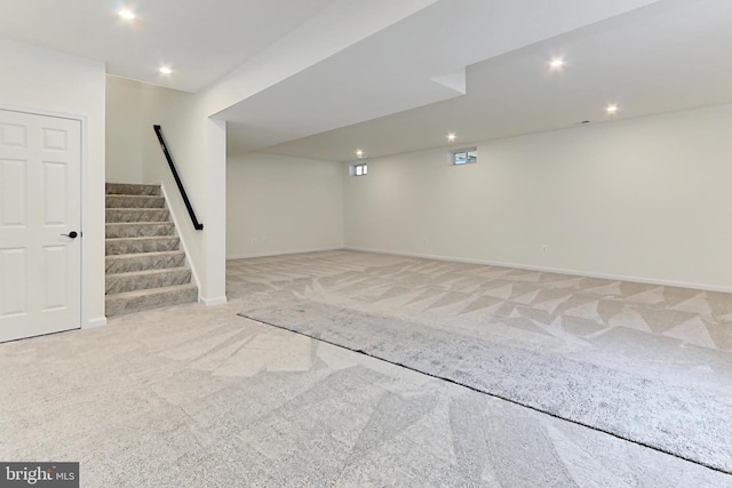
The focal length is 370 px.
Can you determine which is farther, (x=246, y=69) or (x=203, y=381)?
(x=246, y=69)

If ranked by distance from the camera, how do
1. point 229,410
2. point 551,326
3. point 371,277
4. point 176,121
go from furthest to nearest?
point 371,277
point 176,121
point 551,326
point 229,410

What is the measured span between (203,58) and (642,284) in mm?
6799

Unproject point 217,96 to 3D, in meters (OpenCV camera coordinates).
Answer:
(-1.69, -1.69, 4.18)

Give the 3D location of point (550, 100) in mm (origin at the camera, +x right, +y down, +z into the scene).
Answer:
(2452, -1913, 4852)

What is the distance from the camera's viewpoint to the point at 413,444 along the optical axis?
1816 millimetres

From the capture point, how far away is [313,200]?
1008 cm

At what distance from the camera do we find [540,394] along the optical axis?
7.54ft

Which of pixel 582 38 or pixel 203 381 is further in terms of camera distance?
pixel 582 38

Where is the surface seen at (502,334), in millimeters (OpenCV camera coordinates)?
(1285, 849, 3436)

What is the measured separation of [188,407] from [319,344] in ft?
3.95

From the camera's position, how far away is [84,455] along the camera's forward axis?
5.65 feet

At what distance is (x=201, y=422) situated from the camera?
200 centimetres

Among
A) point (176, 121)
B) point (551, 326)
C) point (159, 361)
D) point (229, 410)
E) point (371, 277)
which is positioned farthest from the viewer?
point (371, 277)

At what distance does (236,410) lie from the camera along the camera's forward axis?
2.12 meters

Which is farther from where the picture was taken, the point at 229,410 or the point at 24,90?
the point at 24,90

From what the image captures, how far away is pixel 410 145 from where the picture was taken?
8188 millimetres

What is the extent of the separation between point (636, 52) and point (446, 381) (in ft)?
11.3

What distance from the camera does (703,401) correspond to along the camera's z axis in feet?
7.29

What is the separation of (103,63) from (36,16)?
795mm

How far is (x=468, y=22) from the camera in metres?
2.29

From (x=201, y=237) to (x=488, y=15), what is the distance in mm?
3918

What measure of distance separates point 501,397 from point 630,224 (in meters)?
5.23
